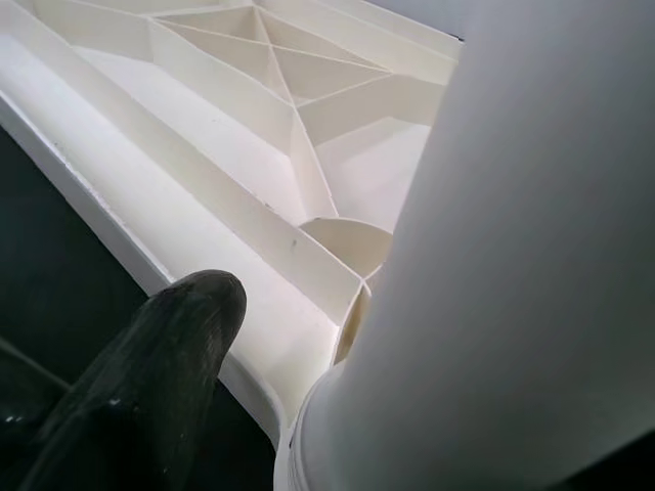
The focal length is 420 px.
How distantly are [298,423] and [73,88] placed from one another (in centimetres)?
20.8

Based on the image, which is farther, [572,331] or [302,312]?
[302,312]

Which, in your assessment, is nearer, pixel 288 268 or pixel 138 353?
pixel 138 353

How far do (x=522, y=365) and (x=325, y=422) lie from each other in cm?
3.4

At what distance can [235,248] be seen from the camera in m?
0.15

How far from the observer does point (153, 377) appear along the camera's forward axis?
0.06 meters

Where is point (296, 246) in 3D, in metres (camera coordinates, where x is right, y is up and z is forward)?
(-0.010, -0.001, 0.141)

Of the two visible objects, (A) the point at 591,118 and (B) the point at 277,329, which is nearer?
(A) the point at 591,118

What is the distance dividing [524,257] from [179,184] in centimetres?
14.9

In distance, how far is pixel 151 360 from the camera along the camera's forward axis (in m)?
0.06

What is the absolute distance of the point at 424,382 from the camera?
0.06 m

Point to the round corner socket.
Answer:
(348, 240)

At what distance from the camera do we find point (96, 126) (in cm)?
19.1

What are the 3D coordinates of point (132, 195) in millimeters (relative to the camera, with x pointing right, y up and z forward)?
(-77, 19, 163)

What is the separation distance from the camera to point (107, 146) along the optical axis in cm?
18.2

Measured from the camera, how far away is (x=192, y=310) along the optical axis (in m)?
0.07

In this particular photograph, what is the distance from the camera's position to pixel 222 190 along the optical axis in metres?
0.16

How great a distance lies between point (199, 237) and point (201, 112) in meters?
0.10
